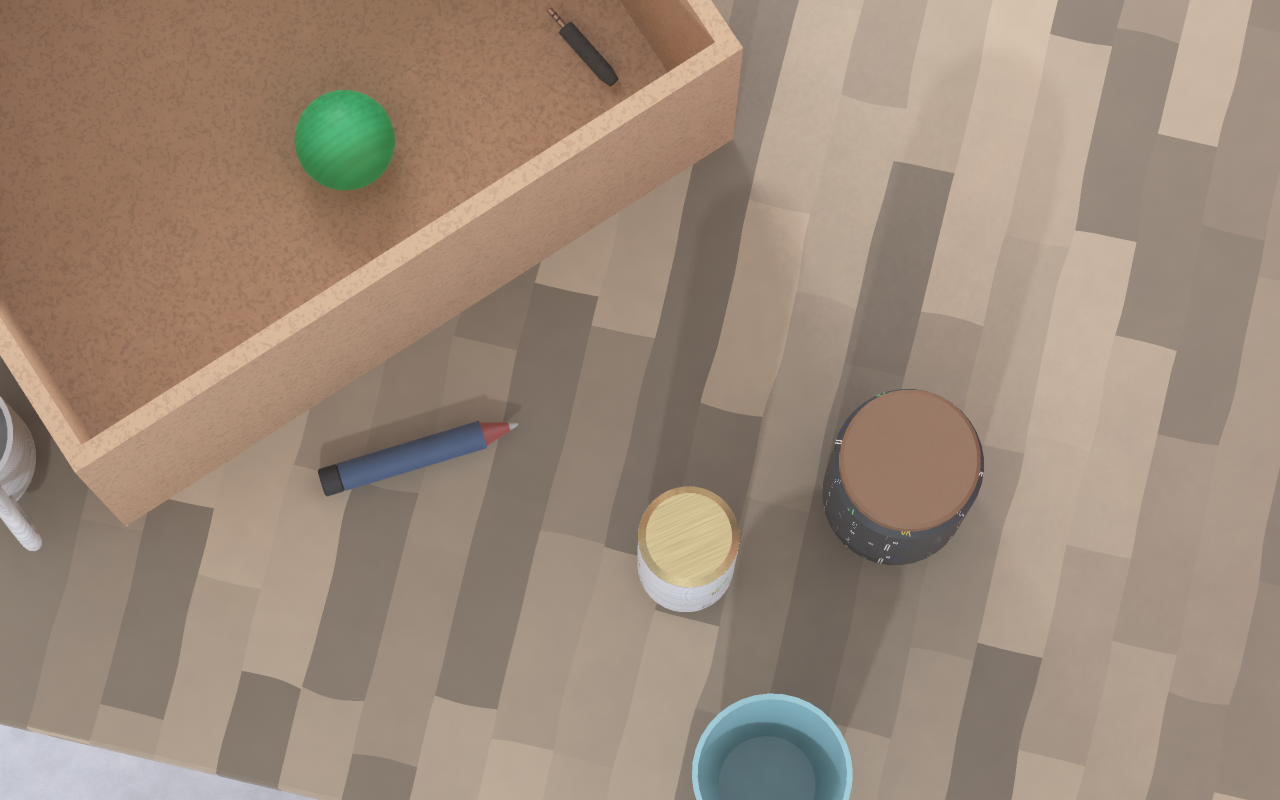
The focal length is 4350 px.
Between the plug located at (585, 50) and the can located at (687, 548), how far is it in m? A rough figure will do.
The distance is about 0.3 metres.
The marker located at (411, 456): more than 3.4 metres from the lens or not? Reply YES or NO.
NO
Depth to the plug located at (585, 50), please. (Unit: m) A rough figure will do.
About 2.4 metres from the camera.
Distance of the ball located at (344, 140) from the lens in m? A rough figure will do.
Depth: 2.4 metres.
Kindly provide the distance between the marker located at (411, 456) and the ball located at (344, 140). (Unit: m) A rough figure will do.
Around 0.2 metres.
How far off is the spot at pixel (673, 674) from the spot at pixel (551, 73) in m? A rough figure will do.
I get 0.3 metres.
